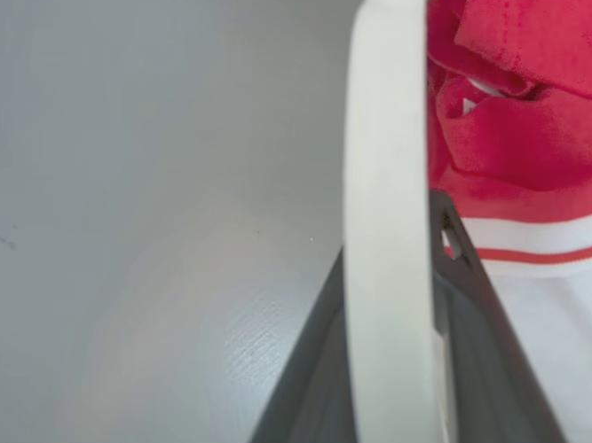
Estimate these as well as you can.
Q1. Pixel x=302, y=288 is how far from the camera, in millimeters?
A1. about 248 mm

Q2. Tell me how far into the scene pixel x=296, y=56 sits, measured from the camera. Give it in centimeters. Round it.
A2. about 22 cm

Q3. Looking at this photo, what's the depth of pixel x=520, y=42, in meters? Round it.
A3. about 0.10 m

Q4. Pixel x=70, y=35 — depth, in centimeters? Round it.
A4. about 23 cm

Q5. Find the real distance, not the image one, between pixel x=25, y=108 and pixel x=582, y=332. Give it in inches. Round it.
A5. about 10 in

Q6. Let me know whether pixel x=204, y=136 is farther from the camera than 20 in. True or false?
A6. false

